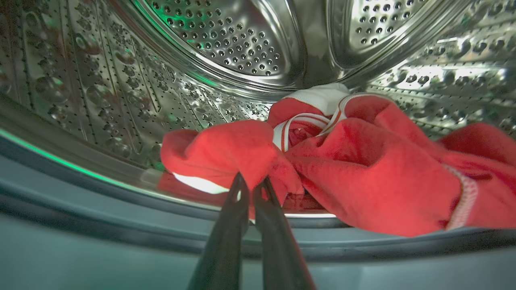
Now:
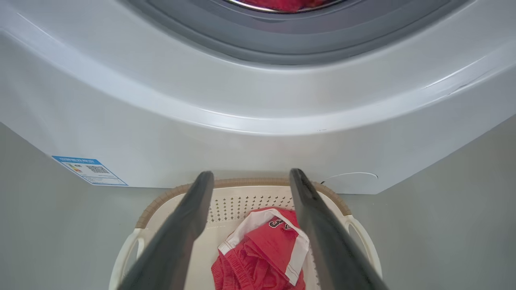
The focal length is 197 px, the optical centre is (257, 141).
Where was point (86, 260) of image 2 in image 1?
out of view
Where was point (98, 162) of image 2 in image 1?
out of view
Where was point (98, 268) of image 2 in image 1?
out of view
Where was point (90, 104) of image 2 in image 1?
out of view
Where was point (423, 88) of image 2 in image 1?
out of view
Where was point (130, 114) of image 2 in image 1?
out of view
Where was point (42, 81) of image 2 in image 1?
out of view
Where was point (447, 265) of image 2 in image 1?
out of view
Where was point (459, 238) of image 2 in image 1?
out of view
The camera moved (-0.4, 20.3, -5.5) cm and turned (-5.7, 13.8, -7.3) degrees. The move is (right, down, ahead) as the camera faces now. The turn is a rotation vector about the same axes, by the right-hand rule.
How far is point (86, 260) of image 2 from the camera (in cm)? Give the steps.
In image 1: out of view, so can't triangulate
Depth by eye ≈ 30.6 cm
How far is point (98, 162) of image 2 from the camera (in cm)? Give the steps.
In image 1: out of view, so can't triangulate
Depth by eye ≈ 27.3 cm
